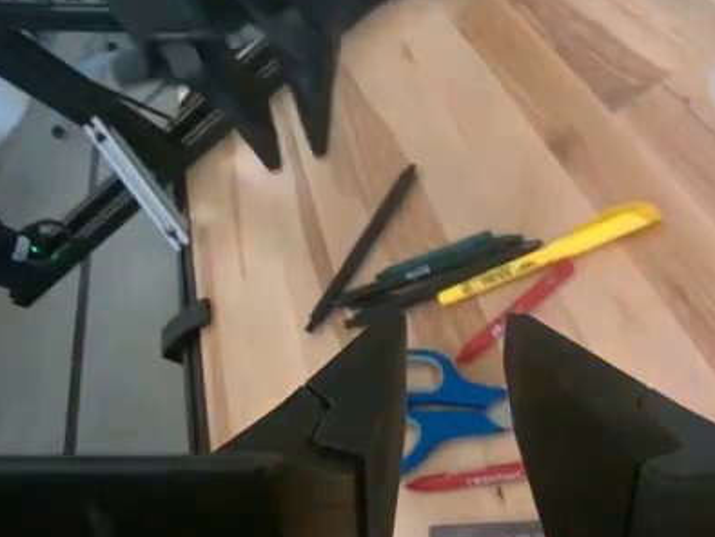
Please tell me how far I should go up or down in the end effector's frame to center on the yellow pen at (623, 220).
5.1cm down
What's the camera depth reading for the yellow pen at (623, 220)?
32.4cm
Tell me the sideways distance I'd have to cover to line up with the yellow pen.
11.2cm right
